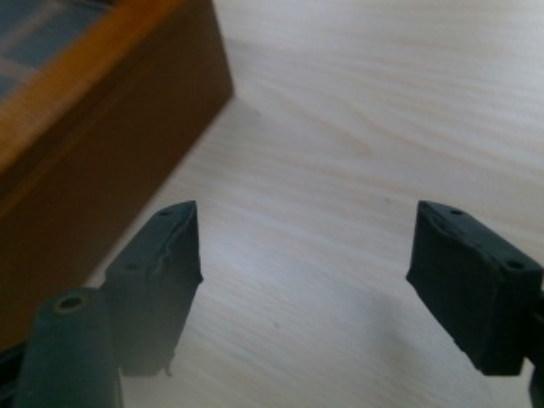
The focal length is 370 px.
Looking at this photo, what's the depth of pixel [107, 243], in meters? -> 0.152 m
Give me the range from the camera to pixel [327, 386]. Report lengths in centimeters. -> 12.1 cm
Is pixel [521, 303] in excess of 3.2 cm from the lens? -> yes
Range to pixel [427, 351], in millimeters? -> 123 mm
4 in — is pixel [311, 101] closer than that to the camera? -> no
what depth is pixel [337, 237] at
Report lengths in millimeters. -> 148 mm
